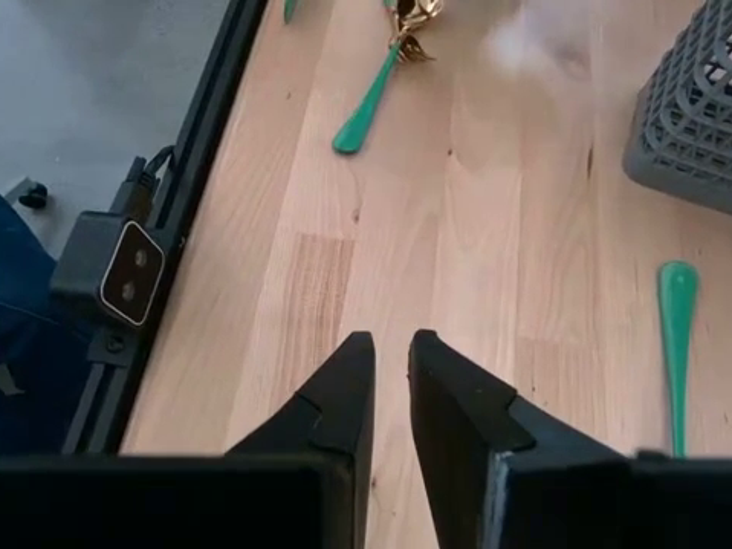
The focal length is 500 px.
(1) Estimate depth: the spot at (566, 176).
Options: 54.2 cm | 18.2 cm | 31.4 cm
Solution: 31.4 cm
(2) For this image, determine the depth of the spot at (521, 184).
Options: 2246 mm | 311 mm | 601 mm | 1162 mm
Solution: 311 mm
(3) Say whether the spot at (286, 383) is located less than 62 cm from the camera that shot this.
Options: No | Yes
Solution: Yes
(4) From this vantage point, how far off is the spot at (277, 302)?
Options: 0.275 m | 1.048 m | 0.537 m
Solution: 0.275 m
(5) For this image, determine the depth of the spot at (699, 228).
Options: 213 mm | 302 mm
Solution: 302 mm
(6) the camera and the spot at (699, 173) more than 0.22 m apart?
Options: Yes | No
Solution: Yes
